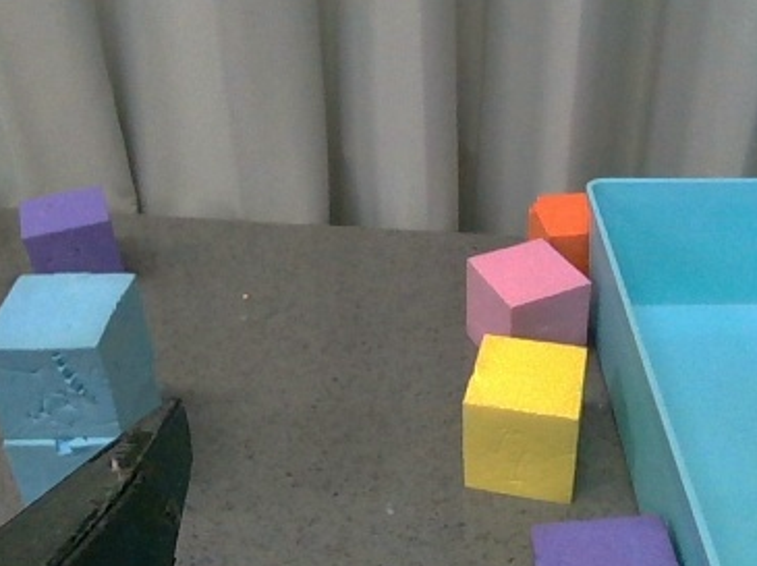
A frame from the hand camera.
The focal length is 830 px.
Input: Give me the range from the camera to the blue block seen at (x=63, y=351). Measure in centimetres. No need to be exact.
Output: Around 37 centimetres.
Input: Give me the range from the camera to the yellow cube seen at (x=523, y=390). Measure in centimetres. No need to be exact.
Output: Around 43 centimetres.
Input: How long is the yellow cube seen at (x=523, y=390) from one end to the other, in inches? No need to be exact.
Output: I make the yellow cube seen at (x=523, y=390) about 3 inches.
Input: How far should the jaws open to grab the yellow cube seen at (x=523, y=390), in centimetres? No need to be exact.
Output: It measures about 6 centimetres.
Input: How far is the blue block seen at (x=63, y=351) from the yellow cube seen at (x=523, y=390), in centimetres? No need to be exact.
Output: That's roughly 22 centimetres.
